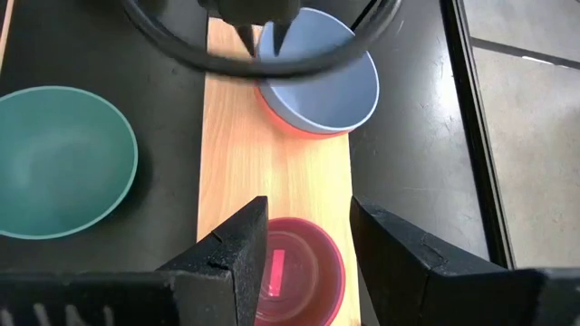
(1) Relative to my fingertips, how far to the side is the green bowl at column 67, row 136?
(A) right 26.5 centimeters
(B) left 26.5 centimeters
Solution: B
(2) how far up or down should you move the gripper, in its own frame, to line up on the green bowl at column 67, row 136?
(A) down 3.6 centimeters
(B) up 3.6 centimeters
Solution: A
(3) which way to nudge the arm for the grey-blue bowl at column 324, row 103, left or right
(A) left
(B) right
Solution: B
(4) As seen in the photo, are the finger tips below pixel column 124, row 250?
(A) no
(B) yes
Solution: A
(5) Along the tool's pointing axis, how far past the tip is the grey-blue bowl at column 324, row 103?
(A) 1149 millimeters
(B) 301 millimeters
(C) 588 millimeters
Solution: B
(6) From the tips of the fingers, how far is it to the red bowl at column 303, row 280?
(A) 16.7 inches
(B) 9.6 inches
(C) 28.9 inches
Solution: B
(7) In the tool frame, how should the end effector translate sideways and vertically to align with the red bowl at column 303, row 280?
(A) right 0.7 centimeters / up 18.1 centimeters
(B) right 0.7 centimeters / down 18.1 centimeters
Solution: B
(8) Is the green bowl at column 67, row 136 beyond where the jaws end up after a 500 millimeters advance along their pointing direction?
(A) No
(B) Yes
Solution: A
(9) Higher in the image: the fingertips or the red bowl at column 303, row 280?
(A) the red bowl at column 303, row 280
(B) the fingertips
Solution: B
